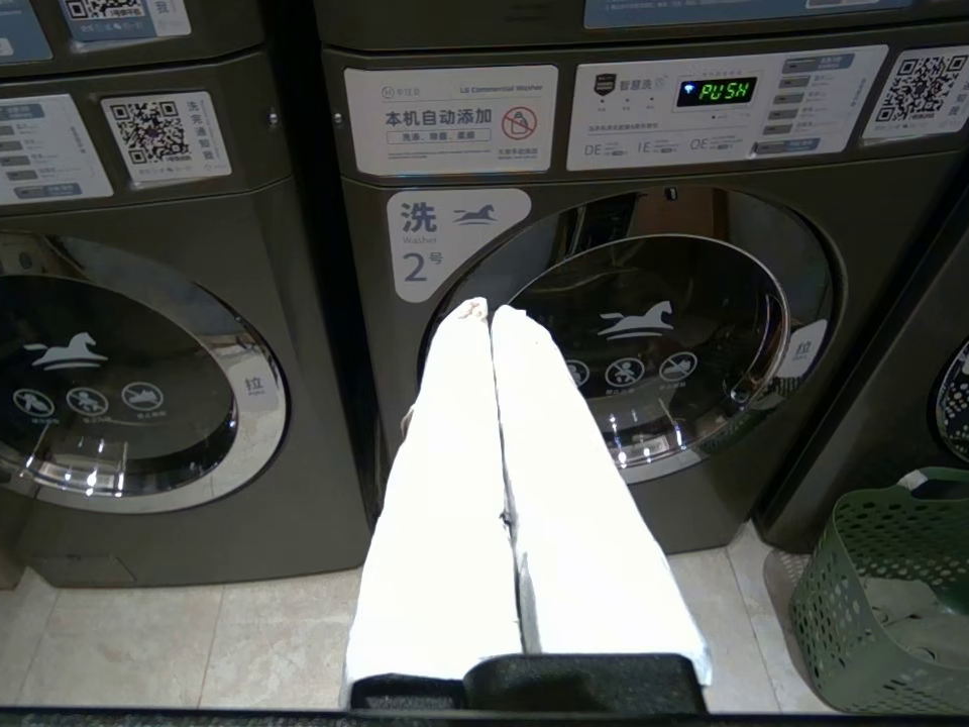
Query: Teleop here, how wide is the instruction sticker near (443, 119) so I can set the jaws? Measure in m. Tell me briefly.
Result: roughly 0.100 metres
Query: What would the instruction sticker near (443, 119) measure tip to tip? Measure in m. Tell me briefly.
Result: Around 0.194 metres, longest side.
Query: Estimate the camera's range to the dryer near (663, 178). Measure in m. Answer in a sentence.
Result: It's about 0.683 metres away.
